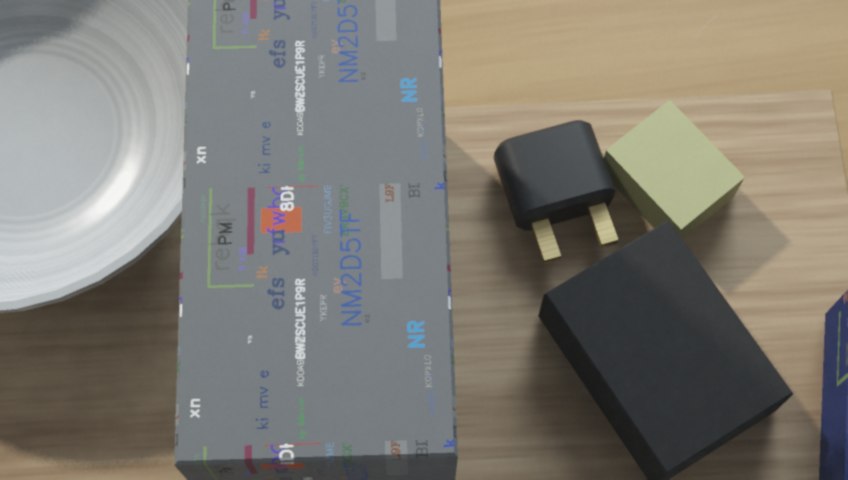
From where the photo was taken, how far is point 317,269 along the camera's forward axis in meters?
0.309

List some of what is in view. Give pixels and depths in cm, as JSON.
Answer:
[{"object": "box", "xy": [662, 353], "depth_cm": 48.5}]

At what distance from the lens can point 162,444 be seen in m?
0.503

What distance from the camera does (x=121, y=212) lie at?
0.525m

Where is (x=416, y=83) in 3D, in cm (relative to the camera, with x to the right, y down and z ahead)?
(-0.2, -3.6, 32.4)

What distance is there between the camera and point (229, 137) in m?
0.319

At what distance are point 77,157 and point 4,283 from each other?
2.31 inches

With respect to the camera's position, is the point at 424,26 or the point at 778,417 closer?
the point at 424,26

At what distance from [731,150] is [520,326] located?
0.355 feet

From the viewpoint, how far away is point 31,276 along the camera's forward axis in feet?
1.672

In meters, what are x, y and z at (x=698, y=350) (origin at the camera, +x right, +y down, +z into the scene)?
(0.094, 0.038, 0.486)

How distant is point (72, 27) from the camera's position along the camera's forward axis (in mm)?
553

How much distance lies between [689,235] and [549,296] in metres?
0.071

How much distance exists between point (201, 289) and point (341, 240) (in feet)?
0.106

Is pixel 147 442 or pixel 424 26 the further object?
pixel 147 442

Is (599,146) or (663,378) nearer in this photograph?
(663,378)

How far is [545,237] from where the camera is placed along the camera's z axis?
51.7 cm

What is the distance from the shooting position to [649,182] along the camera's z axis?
0.516 m
